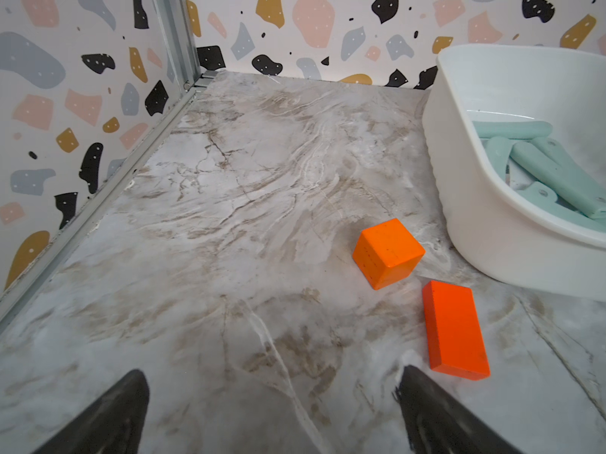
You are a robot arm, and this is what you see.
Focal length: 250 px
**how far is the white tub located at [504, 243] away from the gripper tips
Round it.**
6in

